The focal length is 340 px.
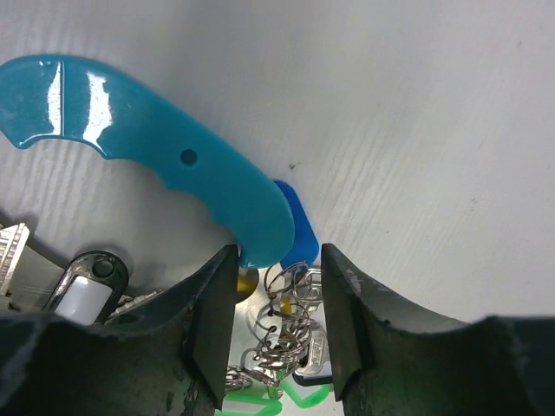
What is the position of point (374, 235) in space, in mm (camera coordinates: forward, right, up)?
(174, 47, -14)

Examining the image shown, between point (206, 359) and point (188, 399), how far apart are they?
14 millimetres

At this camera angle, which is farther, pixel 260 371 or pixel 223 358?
pixel 260 371

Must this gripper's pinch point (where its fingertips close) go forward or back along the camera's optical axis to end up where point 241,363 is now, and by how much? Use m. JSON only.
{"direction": "forward", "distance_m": 0.026}

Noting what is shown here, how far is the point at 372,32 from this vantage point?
13.4 centimetres

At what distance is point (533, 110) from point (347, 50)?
0.397ft

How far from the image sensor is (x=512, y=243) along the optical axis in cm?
21.9

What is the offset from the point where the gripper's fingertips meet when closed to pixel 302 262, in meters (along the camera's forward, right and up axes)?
(0.010, 0.011, -0.007)

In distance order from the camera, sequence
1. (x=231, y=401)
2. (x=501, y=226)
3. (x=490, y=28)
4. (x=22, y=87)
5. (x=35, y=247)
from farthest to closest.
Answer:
(x=501, y=226) > (x=231, y=401) > (x=490, y=28) > (x=35, y=247) > (x=22, y=87)

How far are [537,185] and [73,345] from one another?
249 mm

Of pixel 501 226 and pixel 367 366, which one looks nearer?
pixel 367 366

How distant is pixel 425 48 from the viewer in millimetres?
145

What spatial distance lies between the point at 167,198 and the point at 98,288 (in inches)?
1.66

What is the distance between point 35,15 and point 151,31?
0.102 feet

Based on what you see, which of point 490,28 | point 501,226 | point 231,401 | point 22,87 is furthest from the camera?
point 501,226

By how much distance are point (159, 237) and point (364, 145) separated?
0.10 metres

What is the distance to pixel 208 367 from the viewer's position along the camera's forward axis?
0.08 m

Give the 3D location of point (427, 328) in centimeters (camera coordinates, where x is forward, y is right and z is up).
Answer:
(6.3, 2.7, -2.2)

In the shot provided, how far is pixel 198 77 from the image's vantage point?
0.388ft

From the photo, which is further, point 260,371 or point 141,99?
point 260,371

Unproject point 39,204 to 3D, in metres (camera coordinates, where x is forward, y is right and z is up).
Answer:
(0.115, -0.084, 0.001)

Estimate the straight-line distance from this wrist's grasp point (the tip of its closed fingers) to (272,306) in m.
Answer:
0.03

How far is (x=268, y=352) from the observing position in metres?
0.17

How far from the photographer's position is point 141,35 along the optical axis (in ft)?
0.35

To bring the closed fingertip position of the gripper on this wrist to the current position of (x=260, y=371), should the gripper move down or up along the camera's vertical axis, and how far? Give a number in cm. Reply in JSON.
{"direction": "down", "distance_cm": 6.6}

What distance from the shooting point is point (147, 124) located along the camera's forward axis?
111mm

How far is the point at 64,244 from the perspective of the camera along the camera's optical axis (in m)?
0.12
